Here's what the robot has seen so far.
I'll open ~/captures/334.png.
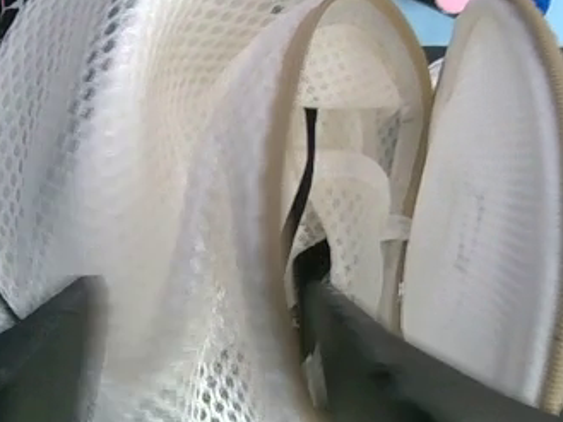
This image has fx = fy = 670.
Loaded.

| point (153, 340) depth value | 158 mm |
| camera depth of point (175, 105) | 170 mm |
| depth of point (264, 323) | 150 mm |
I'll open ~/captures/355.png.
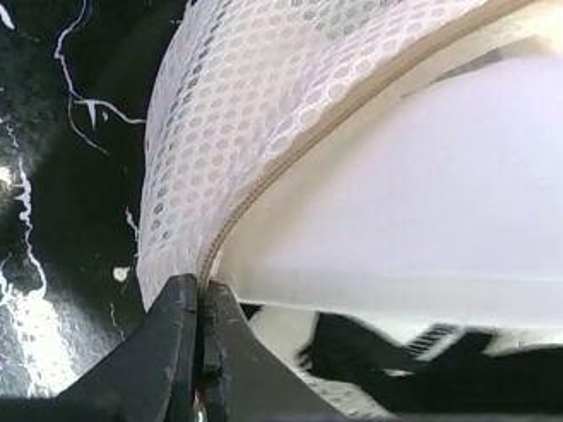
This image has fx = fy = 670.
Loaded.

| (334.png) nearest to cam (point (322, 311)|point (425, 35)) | point (322, 311) |
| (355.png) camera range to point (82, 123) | 222 mm |
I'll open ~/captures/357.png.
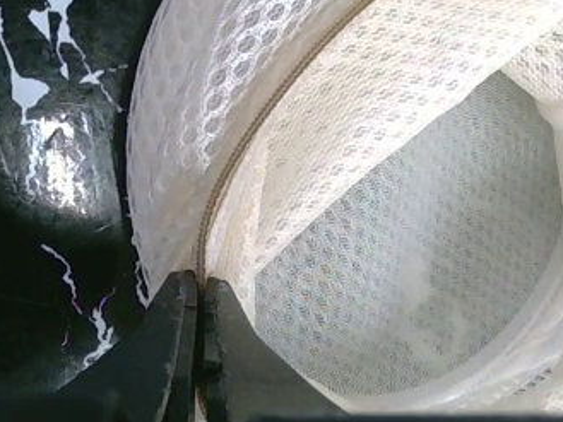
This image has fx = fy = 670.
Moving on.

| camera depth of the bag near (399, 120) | 152 mm |
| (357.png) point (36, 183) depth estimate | 146 mm |
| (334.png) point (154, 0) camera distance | 163 mm |
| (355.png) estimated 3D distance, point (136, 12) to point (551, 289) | 166 mm |
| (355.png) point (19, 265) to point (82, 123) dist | 52 mm |
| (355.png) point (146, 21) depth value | 233 mm |
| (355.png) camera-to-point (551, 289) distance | 128 mm |
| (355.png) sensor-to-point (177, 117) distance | 171 mm |
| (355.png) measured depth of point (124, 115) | 230 mm |
